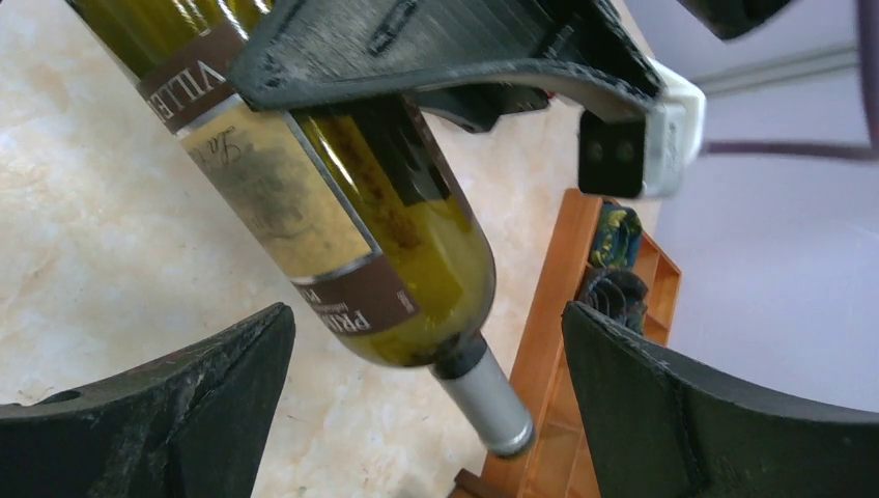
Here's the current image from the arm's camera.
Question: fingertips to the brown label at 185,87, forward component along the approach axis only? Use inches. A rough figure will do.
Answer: About 1 inch along the axis.

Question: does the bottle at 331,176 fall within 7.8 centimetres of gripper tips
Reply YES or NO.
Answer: YES.

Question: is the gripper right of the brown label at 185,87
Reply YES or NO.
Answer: YES.

